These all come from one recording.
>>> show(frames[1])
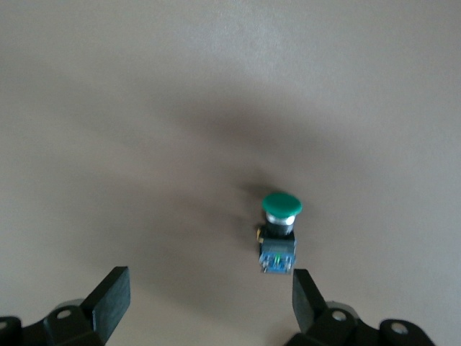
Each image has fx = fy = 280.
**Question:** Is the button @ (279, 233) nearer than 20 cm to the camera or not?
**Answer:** nope

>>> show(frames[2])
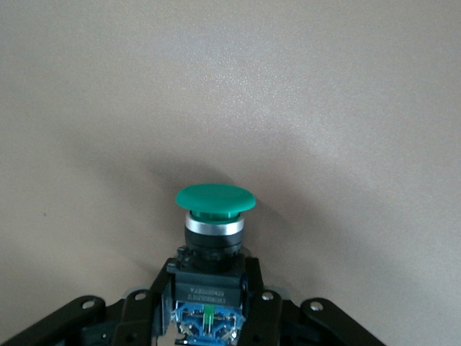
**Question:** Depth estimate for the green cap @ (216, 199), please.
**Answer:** 13.0 cm

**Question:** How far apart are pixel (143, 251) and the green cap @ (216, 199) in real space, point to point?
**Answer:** 6.9 cm

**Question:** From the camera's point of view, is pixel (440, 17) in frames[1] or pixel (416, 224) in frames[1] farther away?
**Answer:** pixel (416, 224) in frames[1]

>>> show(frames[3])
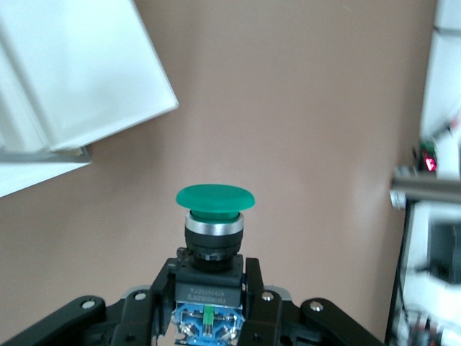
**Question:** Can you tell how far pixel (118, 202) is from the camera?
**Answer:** 47.6 cm

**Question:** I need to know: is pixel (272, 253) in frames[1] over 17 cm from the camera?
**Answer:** yep

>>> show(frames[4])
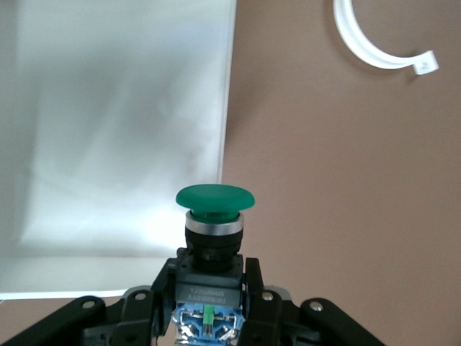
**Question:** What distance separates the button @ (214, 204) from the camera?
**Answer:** 12.8 cm

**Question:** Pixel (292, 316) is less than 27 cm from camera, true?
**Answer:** yep

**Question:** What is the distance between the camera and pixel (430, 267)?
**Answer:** 40.9 cm

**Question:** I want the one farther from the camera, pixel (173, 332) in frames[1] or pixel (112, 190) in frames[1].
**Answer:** pixel (173, 332) in frames[1]

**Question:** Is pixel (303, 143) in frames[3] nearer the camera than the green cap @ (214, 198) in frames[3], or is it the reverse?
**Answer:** the green cap @ (214, 198) in frames[3]

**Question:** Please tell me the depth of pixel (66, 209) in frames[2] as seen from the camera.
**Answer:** 16.9 cm

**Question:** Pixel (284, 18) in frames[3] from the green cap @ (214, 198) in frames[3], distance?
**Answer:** 48.9 cm

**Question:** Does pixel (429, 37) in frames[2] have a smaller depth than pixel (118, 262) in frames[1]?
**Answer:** yep

